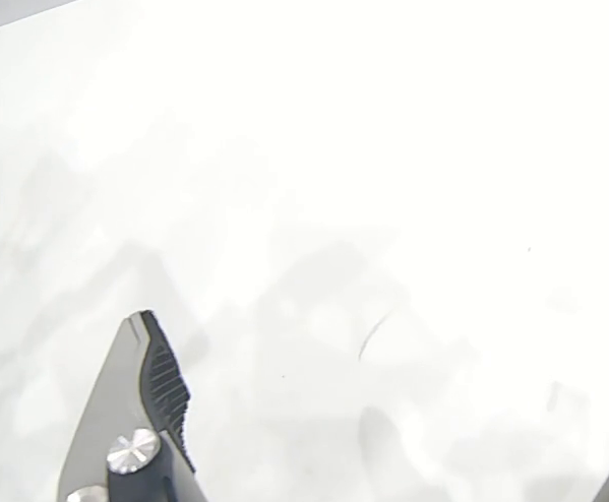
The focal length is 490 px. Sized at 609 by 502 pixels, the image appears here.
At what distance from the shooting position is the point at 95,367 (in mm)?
308

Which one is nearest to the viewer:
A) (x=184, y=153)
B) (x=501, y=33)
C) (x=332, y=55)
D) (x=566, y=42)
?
(x=566, y=42)

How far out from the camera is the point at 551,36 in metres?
0.23

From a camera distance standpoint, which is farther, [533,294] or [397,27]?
[397,27]

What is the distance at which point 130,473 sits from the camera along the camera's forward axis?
8.5cm

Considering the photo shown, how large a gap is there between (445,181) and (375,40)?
0.364 ft

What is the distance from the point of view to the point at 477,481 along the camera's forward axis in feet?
0.56

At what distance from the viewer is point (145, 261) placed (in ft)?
1.05

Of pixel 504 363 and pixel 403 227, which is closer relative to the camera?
pixel 504 363

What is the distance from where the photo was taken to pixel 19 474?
308 millimetres

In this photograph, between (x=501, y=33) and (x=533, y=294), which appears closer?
(x=533, y=294)

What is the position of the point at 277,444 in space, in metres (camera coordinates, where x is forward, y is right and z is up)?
(0.225, -0.014, -0.088)

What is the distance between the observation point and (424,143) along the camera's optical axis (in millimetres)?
244

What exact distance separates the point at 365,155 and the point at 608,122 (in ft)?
0.40

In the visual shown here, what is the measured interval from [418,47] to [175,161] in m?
0.17

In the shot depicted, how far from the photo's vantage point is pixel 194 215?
312 millimetres

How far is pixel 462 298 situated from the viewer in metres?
0.20

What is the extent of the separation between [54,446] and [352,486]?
0.19 meters

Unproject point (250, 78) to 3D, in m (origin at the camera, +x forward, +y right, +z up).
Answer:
(0.335, -0.035, 0.110)

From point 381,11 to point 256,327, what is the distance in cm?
19.9

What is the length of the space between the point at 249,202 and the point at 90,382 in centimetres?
13.6

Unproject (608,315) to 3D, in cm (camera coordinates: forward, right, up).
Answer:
(16.7, 11.4, -2.4)

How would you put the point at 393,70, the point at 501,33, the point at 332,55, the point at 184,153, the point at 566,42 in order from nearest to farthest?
the point at 566,42 < the point at 501,33 < the point at 393,70 < the point at 332,55 < the point at 184,153
